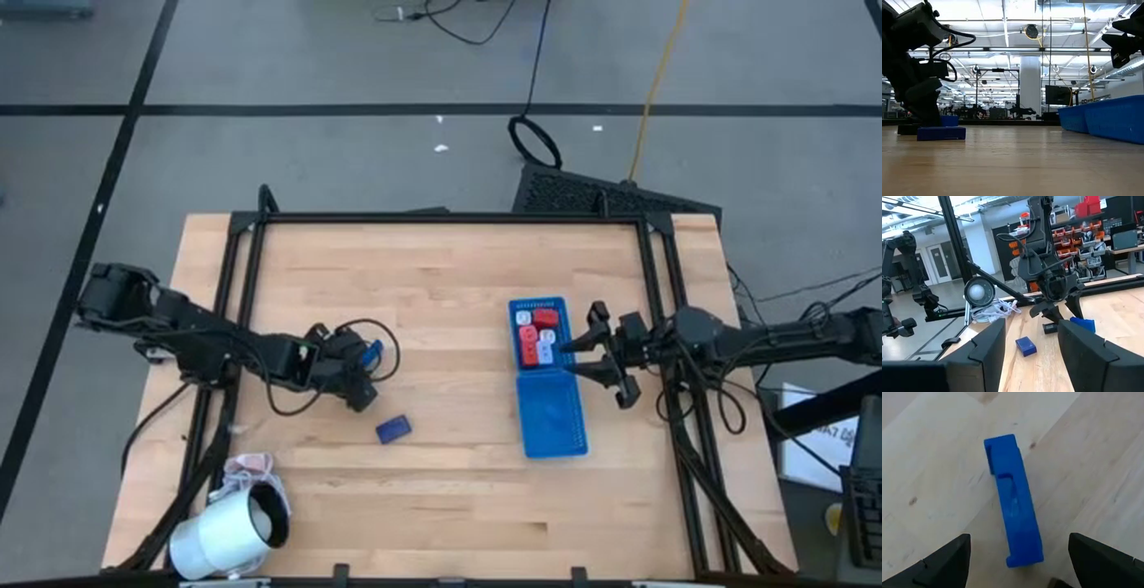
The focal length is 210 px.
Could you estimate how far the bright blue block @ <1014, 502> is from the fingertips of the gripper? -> 2.7 centimeters
